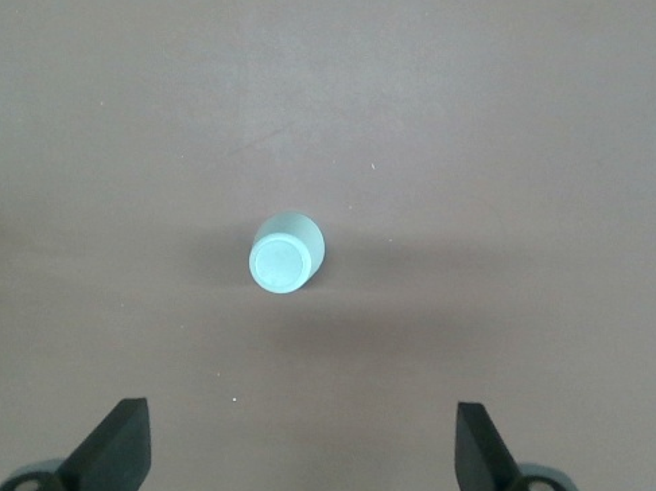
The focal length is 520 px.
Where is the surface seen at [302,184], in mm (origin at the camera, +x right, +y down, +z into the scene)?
(-26, -64, 544)

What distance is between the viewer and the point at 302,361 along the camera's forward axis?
57.8 cm

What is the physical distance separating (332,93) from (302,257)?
0.176 metres

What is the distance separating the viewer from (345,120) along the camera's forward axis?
0.530 meters

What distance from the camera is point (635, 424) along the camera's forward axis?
578 mm

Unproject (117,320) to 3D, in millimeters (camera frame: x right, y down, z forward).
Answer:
(-229, 82, 577)

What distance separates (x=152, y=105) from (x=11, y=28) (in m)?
0.161

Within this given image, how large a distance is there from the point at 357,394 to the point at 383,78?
0.341m

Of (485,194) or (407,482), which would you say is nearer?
(485,194)

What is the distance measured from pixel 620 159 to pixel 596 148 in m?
0.028

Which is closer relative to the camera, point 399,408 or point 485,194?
point 485,194

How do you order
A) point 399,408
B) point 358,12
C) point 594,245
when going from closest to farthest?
point 358,12, point 594,245, point 399,408

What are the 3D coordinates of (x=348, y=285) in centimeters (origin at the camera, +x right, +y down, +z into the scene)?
(2.2, 4.3, 56.2)

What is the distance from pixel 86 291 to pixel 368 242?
309mm

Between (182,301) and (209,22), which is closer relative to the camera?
(209,22)

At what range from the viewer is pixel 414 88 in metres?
0.522

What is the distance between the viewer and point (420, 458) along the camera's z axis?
1.948 feet

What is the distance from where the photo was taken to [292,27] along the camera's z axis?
51.6 centimetres

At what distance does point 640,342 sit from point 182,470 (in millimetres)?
531

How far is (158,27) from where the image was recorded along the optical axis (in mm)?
520

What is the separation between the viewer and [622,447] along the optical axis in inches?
22.96

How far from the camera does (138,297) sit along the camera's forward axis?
572mm

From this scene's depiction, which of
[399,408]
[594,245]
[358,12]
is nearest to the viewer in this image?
[358,12]
